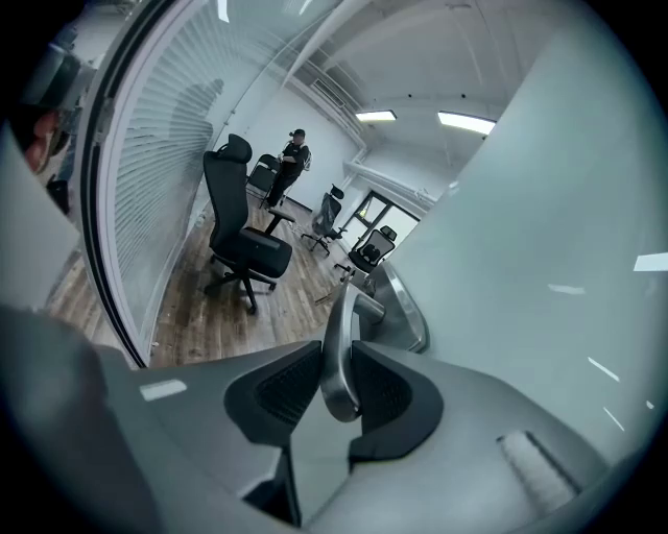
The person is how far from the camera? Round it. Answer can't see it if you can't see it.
From the viewpoint of this photo, the person is 7ft away.

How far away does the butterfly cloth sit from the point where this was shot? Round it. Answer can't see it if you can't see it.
can't see it

